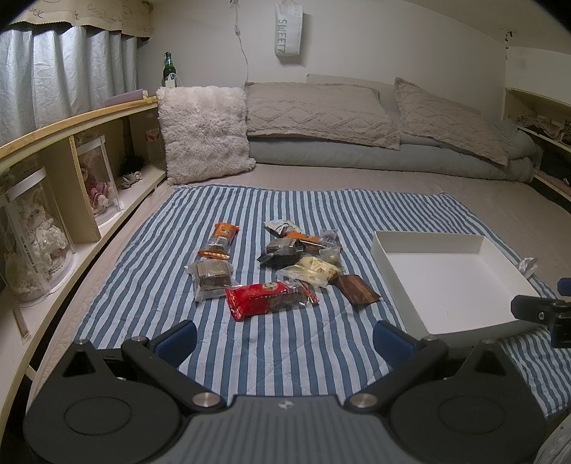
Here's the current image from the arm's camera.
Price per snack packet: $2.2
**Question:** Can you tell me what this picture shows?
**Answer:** A black gripper faces a bed with a striped cloth holding a group of wrapped packets and an empty white tray, with pillows behind and wooden shelves at the sides.

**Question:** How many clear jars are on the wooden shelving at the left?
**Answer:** There are two clear jars on the left shelving.

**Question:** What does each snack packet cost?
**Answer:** Each snack packet costs $2.2.

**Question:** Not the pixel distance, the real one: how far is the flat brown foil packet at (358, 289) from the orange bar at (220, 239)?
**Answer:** 284 millimetres.

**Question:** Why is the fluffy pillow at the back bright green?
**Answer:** The fluffy pillow isn't green; it is a pale greyish-beige.

